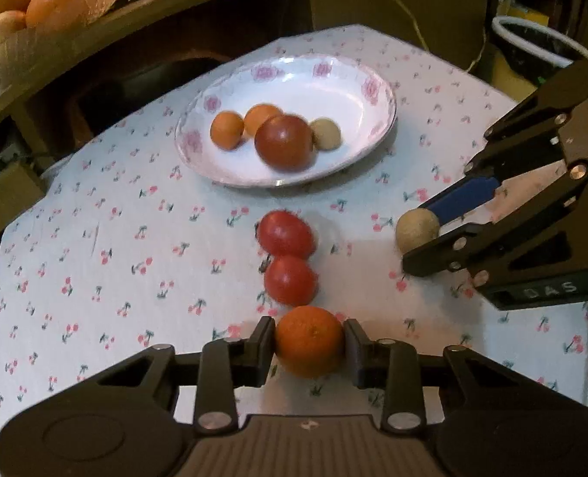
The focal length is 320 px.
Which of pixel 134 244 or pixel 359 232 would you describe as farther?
pixel 134 244

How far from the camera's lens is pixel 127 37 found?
365 mm

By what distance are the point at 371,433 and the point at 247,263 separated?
15.8 cm

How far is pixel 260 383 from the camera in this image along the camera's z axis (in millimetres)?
103

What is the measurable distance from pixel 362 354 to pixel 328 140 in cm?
16.8

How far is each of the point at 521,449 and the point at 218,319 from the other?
0.556ft

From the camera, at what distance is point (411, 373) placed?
0.255 feet

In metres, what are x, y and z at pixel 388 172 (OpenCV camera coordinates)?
(0.070, -0.050, 0.229)

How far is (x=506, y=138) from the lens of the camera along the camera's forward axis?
131 mm

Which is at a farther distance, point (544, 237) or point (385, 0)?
point (385, 0)

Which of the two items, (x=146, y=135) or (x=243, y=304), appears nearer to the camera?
(x=243, y=304)

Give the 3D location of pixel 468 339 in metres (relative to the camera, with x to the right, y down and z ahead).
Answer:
(0.096, 0.056, 0.153)

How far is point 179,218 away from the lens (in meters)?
0.234

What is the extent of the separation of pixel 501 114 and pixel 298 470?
0.332 m

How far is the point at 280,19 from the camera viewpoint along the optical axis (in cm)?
41.0

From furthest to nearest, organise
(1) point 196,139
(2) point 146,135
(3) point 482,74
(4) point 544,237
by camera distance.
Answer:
1. (3) point 482,74
2. (2) point 146,135
3. (1) point 196,139
4. (4) point 544,237

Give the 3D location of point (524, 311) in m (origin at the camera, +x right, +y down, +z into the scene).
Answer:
(0.138, 0.043, 0.154)

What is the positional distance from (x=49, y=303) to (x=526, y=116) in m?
0.348

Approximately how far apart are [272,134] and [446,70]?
246 millimetres

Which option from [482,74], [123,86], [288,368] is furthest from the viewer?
[482,74]

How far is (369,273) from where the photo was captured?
0.616 ft

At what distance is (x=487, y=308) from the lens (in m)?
0.161

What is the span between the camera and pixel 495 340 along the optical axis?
0.149 meters
